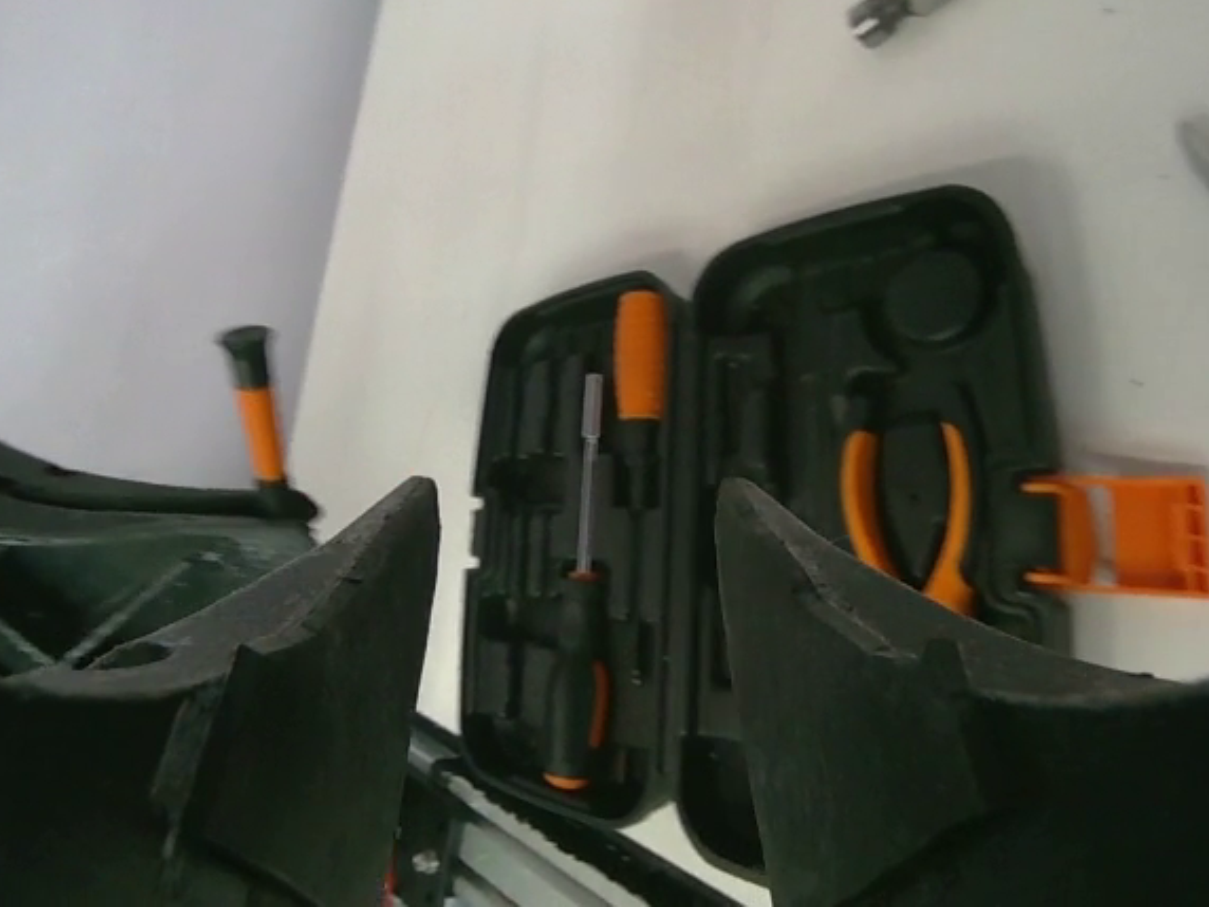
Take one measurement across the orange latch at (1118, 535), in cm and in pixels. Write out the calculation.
True size ≈ 3.6 cm
Opposite edges: (1117, 593), (1119, 479)
Size in the image = √((1119 − 1117)² + (593 − 479)²) = 114 px
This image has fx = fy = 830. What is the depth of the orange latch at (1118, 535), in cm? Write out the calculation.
Distance = focal length × true size ÷ size in the image = 830 × 3.6 ÷ 114 = 26.2 cm
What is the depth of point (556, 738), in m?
0.385
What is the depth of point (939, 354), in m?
0.307
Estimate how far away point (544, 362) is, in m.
0.464
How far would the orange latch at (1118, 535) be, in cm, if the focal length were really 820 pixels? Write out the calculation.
Distance = focal length × true size ÷ size in the image = 820 × 3.6 ÷ 114 = 25.9 cm
